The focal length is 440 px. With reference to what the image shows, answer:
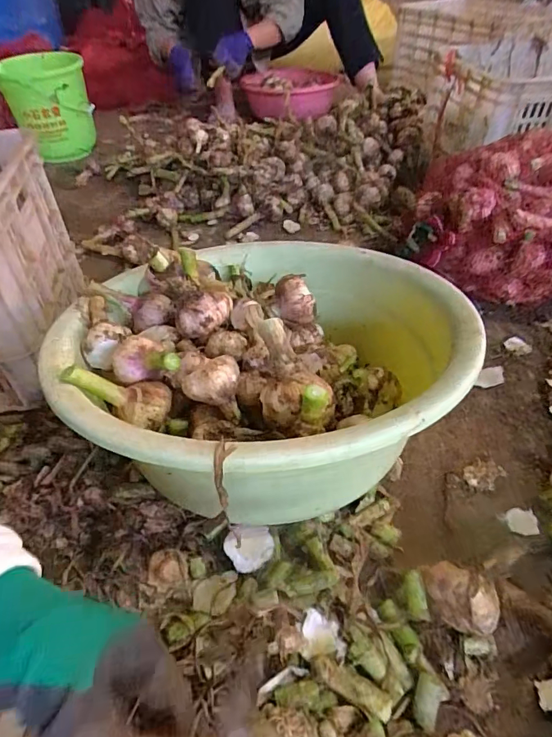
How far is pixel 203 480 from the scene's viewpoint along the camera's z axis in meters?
0.370

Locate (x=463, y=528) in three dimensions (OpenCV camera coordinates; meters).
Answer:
(0.215, 0.183, 0.502)

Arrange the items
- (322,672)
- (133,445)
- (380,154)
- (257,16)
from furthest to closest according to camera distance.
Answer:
(257,16)
(380,154)
(322,672)
(133,445)

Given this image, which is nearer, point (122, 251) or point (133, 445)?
point (133, 445)

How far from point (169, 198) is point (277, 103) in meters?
0.854

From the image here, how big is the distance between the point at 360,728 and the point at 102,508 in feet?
1.133

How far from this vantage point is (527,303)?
752 mm

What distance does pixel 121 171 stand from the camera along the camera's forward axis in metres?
1.327

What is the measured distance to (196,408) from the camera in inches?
17.33

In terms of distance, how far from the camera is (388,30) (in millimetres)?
2285

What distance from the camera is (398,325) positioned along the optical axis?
1.976 ft

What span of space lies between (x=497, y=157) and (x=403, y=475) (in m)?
0.500

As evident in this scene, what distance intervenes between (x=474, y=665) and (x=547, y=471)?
0.259 m

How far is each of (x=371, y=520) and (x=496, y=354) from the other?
1.209 ft

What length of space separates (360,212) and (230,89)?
1.016 metres

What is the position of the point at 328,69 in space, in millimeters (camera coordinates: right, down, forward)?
(219, -1251, 1840)

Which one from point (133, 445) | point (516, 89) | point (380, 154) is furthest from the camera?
point (380, 154)

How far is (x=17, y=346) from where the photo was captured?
22.93 inches

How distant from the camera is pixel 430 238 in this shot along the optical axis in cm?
77.0

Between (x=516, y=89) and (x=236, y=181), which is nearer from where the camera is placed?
(x=516, y=89)

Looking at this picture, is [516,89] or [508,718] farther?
[516,89]

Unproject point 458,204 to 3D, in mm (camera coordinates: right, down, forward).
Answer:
(292, -263, 705)

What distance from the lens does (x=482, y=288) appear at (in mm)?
732
